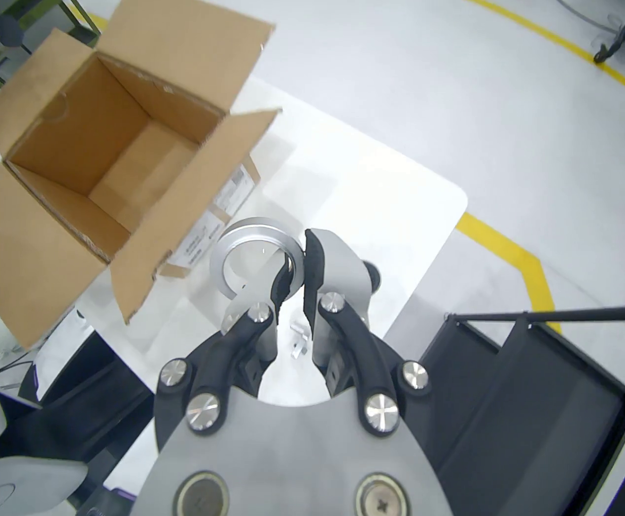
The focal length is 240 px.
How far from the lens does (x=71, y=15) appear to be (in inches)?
43.77

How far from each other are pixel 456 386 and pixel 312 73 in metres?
1.600

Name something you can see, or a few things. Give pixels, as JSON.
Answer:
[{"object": "silver metal ring", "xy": [255, 259]}]

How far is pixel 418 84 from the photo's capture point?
3.839ft

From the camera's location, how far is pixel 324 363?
0.094 metres

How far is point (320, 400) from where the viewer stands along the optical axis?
1.200ft

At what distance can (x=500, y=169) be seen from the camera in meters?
1.062

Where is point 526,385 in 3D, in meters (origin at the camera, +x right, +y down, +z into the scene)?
(0.502, 0.300, 0.534)

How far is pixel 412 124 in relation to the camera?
3.706ft

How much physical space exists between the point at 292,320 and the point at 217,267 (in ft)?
0.914

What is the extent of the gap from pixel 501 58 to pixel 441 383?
66.65 inches

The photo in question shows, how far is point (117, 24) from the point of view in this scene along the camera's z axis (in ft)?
1.004

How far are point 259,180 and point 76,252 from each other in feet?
0.947

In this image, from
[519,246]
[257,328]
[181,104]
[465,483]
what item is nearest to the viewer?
[257,328]

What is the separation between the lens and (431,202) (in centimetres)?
40.6

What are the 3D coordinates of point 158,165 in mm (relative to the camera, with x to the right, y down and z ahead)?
(-312, -185, 444)

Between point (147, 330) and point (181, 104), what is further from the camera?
point (147, 330)

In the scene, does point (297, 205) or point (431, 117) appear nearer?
point (297, 205)
